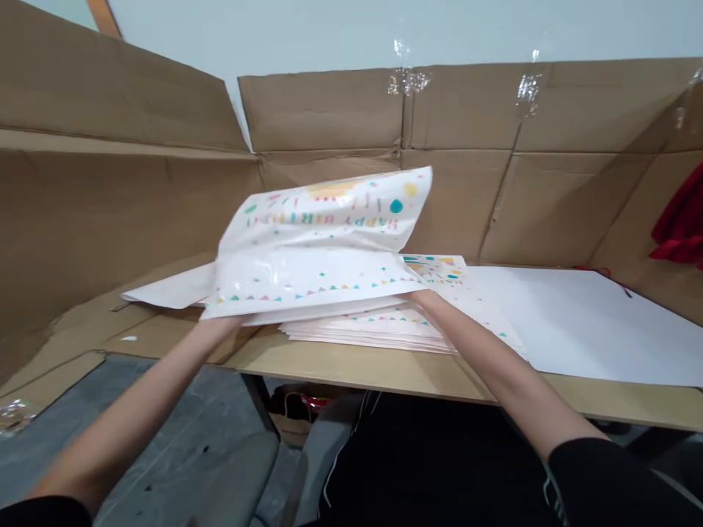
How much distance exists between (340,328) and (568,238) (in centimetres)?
78.3

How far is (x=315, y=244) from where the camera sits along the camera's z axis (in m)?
0.464

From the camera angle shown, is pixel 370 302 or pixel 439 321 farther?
pixel 370 302

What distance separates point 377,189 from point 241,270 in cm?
31.4

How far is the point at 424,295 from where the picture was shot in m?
0.405

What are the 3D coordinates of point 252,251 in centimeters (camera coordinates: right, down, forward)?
(-17.2, -2.8, 43.1)

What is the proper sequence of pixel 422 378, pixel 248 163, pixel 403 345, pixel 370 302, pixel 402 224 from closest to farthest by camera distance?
pixel 422 378
pixel 403 345
pixel 370 302
pixel 402 224
pixel 248 163

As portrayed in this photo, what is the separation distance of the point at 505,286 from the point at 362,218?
1.428 feet

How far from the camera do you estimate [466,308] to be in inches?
18.14

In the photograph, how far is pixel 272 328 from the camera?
1.492 ft

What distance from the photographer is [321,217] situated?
1.482 ft

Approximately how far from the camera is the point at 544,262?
71.6 cm

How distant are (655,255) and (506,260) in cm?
33.8

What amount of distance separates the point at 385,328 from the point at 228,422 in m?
1.024

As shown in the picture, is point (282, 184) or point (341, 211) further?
point (282, 184)

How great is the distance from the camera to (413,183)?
0.438 meters

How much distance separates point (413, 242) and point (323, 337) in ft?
1.861

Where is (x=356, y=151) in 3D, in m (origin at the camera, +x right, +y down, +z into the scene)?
(0.017, -0.438, 0.673)

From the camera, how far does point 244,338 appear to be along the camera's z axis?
1.425ft

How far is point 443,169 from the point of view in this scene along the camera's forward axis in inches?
25.29

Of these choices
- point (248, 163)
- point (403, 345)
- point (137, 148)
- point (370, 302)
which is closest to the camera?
point (403, 345)

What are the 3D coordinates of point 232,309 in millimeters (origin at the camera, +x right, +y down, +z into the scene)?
(-168, 87, 353)

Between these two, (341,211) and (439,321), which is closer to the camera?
(439,321)
